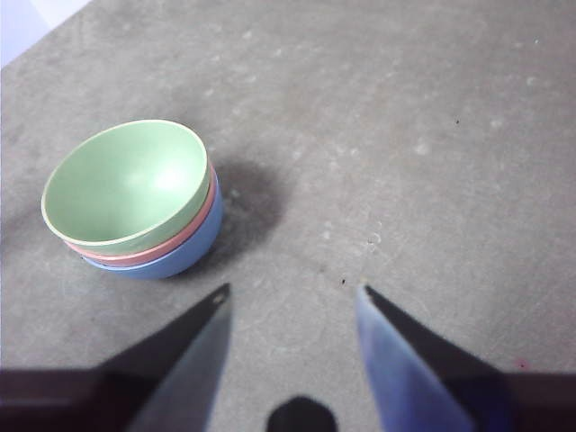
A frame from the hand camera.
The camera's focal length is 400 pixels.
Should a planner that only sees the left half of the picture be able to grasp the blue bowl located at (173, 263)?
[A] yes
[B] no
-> [A] yes
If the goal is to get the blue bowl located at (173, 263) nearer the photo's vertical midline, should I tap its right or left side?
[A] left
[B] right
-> [A] left
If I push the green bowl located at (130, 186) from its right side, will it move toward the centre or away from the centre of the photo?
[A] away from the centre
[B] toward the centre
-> [A] away from the centre
